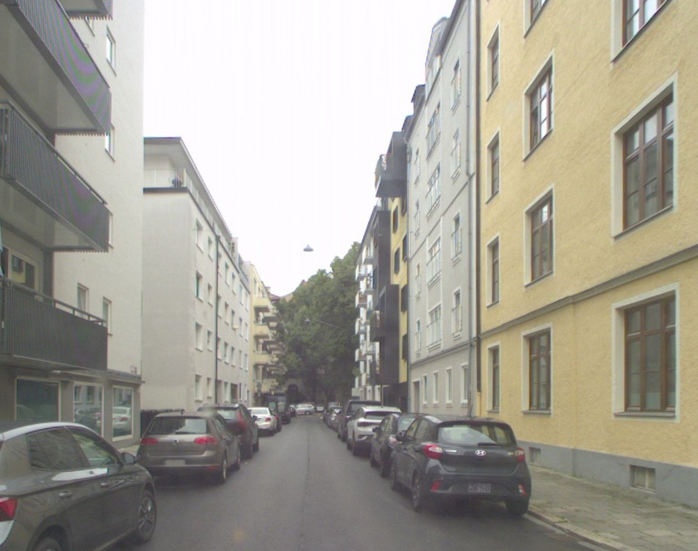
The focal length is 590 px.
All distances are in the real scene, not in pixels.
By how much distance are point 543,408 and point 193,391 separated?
20519 millimetres

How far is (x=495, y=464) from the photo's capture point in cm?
851

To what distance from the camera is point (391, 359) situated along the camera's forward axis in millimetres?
36668

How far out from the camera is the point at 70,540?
14.0 ft

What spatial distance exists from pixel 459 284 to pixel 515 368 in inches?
279

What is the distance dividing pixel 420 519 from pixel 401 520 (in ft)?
1.25

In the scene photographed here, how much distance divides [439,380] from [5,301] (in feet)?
64.7

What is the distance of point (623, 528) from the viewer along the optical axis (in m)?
7.48

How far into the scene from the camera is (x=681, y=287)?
980 cm

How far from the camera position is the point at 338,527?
7.24 meters

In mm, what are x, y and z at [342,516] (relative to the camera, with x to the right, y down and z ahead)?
(-98, 3284, 7726)

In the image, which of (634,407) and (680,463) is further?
(634,407)

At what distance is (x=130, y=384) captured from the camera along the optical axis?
779 inches

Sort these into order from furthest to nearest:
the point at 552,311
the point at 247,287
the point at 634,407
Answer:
the point at 247,287, the point at 552,311, the point at 634,407

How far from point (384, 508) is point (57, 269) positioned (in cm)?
1036

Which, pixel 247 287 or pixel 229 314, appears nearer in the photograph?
pixel 229 314

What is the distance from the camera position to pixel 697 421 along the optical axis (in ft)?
29.6

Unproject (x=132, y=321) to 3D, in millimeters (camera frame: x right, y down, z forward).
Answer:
(-7763, 1622, 20560)

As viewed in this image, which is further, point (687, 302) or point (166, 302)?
point (166, 302)

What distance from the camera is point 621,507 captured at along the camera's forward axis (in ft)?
29.3

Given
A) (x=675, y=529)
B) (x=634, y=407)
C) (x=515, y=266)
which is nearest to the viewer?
(x=675, y=529)

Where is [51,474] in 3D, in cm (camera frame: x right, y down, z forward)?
(-232, 149, 419)

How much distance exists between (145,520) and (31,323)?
4.94m
